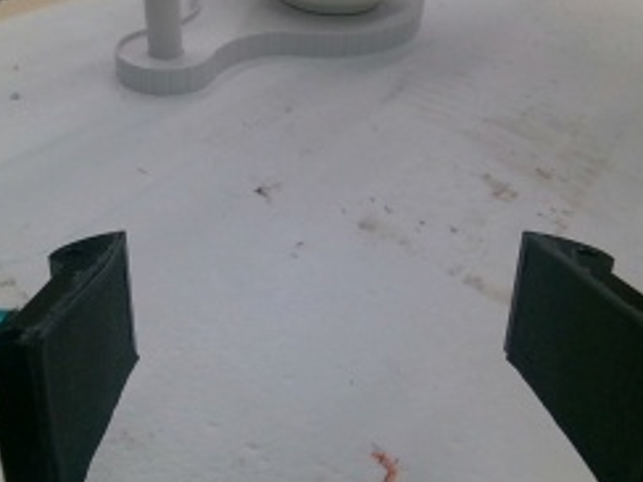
The spot at 291,111 is at a depth of 0.322 m.
The range from the camera to the spot at 486,309 is 0.227 m.
Relative to the camera, the spot at 61,438 sits at a depth of 0.070 m.
Of the two, the spot at 46,370 and the spot at 214,425, the farther is the spot at 214,425.
When the spot at 167,130 and the spot at 346,354 are compared by camera distance, the farther is the spot at 167,130.
